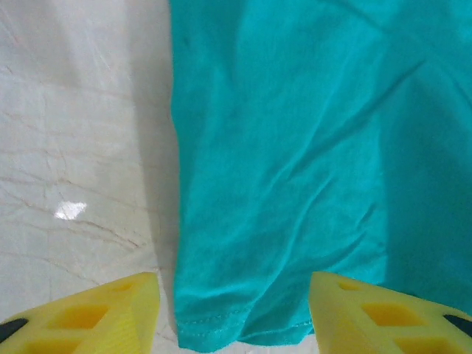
Please find the distance between the stitched sleeve hem at <221, 324> and the gripper's fingertips. I need it in m. A rough figure will do. Just the number.
0.04
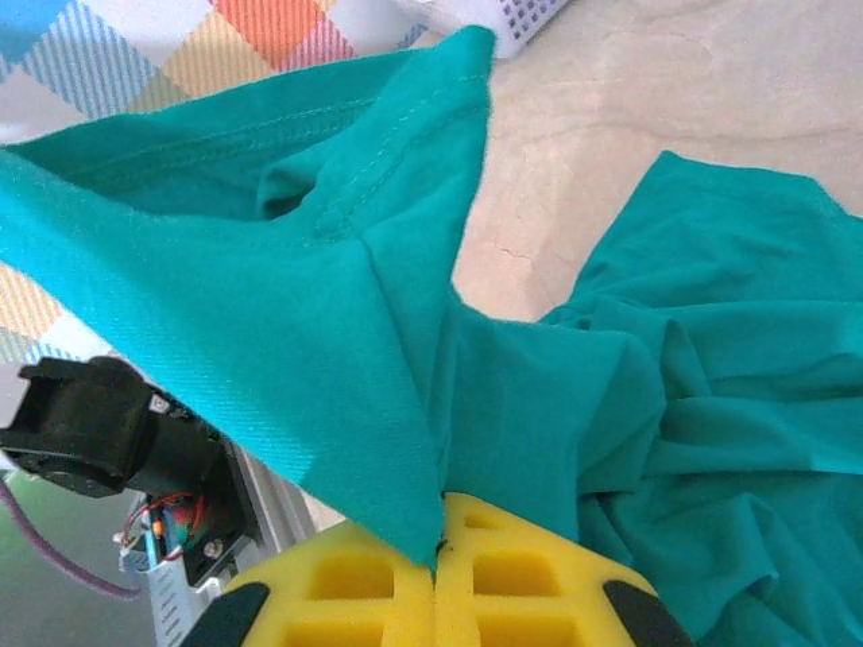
Please find the distance between the t-shirt at <310, 270> and the gripper's fingertips. I need it in m. A rough figure will do. Just the number.
0.05
